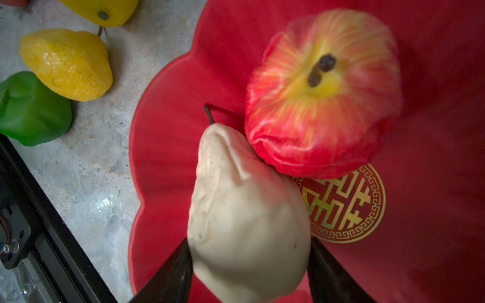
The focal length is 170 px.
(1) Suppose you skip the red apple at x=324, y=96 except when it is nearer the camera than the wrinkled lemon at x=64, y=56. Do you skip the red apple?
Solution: no
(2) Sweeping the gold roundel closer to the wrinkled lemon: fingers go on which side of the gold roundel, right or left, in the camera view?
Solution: right
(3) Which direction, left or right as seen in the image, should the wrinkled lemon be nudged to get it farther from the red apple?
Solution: left
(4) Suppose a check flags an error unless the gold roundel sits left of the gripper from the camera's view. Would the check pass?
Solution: no
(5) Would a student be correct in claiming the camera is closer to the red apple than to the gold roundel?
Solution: yes
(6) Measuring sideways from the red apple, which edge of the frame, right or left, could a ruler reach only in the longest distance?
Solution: left
